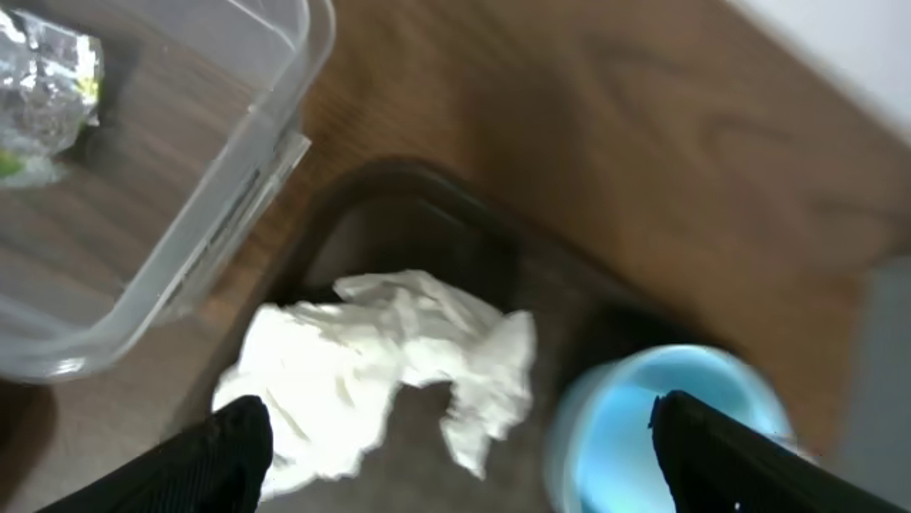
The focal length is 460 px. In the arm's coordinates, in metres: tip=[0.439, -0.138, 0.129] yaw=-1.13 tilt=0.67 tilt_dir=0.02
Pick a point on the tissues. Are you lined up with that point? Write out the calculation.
Tissues: at (379, 362)
Where the gripper would land if it went straight down: (385, 376)
Gap right in the image ≈ -0.002 m
Gap up in the image ≈ 0.005 m
Image right, in the arm's axes = (cos(yaw), sin(yaw)) = (cos(-1.13), sin(-1.13)) = (0.427, -0.904)
Image up, in the arm's axes = (-sin(yaw), cos(yaw)) = (0.904, 0.427)
Move = gap right · image right + gap up · image up = -0.002 · (0.427, -0.904) + 0.005 · (0.904, 0.427) = (0.004, 0.004) m
Goal = tip + move = (0.439, -0.138) + (0.004, 0.004) = (0.443, -0.134) m
Distance to move = √(0.004² + 0.004²) = 0.006 m
Lined up (within 0.02 m)? 0.006 < 0.02, so yes
